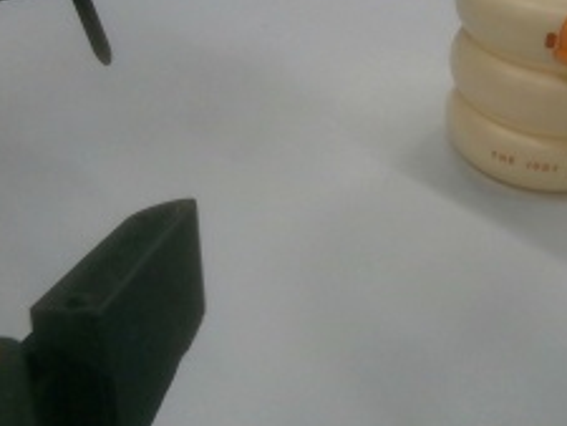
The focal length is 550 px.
- How far is pixel x=59, y=344 from pixel x=417, y=134 (mm)?
- About 265 millimeters, straight-line.
- Which is farther from the spot the photo was taken from, pixel x=200, y=391 or pixel x=165, y=235?
- Pixel x=200, y=391, it's more distant.
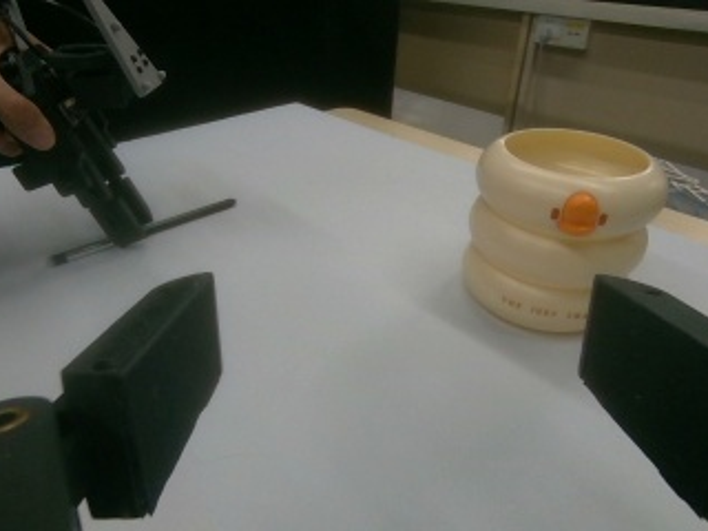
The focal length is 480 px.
- How far is pixel x=452, y=91 from pixel x=651, y=330 (mm)?
- About 1857 millimeters, straight-line.
- Which is farther from the spot the photo was taken from, pixel x=452, y=91 or pixel x=651, y=330?
- Pixel x=452, y=91, it's more distant.
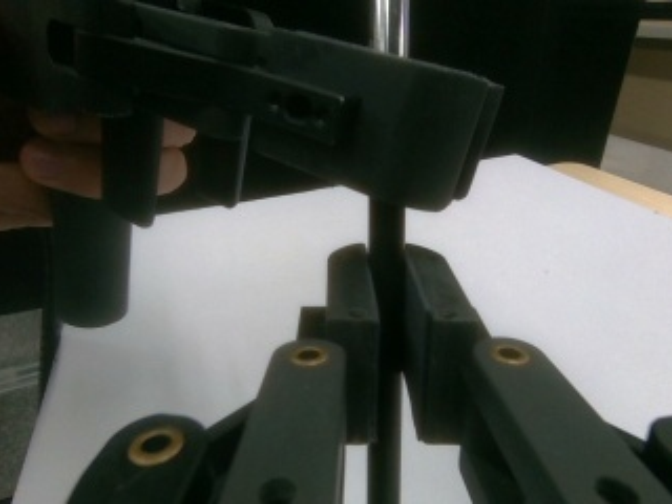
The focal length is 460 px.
- How far is pixel x=565, y=137 from pixel x=456, y=120 (mm)?
- About 1156 millimeters, straight-line.
- Which is farther from the spot the photo was taken from, pixel x=565, y=137 or pixel x=290, y=385?
- Pixel x=565, y=137, it's more distant.
